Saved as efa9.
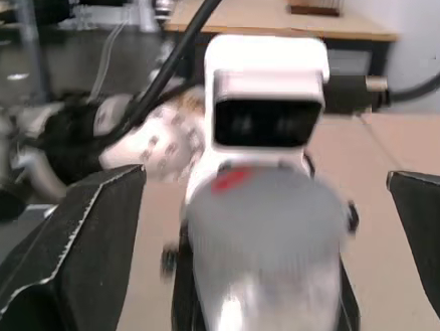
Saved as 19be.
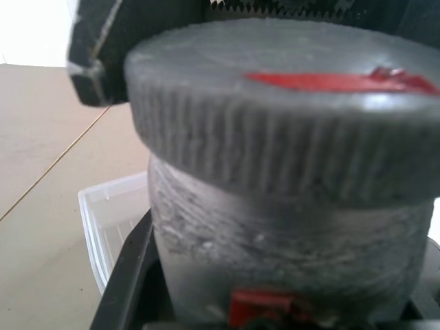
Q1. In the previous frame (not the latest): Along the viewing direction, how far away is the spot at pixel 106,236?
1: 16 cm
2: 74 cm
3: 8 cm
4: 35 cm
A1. 3: 8 cm

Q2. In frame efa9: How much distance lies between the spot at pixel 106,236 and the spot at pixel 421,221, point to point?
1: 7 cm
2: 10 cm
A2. 1: 7 cm

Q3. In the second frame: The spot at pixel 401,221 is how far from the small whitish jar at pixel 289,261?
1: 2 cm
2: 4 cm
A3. 1: 2 cm

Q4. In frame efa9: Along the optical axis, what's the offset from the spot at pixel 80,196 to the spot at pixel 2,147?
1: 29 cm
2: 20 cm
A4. 2: 20 cm

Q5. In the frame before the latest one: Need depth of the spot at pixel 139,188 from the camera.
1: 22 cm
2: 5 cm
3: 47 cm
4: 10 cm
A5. 4: 10 cm

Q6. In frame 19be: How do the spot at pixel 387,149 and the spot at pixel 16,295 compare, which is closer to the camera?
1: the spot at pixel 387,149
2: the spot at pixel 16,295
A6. 1: the spot at pixel 387,149

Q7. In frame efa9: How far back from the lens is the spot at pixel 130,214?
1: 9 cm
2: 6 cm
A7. 1: 9 cm

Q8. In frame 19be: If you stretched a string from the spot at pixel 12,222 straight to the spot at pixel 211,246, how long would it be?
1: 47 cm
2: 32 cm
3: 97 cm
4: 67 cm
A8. 2: 32 cm

